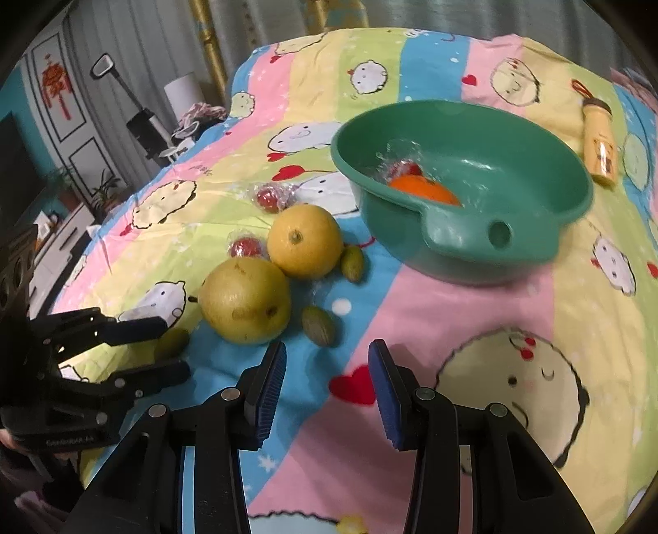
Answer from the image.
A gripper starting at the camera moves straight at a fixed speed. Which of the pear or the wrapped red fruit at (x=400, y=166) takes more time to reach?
the wrapped red fruit
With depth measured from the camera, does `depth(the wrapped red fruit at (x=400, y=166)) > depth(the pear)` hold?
yes
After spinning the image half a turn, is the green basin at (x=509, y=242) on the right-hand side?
no
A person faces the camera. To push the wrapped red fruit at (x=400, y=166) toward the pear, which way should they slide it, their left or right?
right
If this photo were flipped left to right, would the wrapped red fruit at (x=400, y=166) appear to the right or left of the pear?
left
